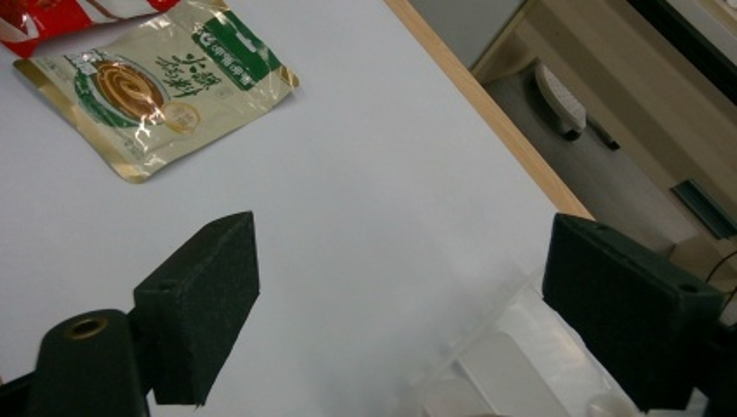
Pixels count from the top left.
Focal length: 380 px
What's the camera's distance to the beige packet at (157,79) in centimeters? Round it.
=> The camera depth at the beige packet at (157,79) is 30 cm.
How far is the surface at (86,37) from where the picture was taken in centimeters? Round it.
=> Relative to the camera, the surface at (86,37) sits at a depth of 31 cm.
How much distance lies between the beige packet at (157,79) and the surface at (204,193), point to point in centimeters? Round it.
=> The real-world distance between the beige packet at (157,79) and the surface at (204,193) is approximately 10 cm.
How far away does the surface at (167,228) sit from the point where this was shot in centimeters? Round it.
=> The range from the camera to the surface at (167,228) is 26 cm.
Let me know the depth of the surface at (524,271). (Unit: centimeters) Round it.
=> From where the picture was taken, the surface at (524,271) is about 39 cm away.
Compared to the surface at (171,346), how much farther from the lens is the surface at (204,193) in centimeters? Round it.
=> The camera's distance to the surface at (204,193) is greater than its distance to the surface at (171,346) by 22 cm.
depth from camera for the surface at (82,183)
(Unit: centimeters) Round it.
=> The camera sees the surface at (82,183) at a depth of 25 cm.
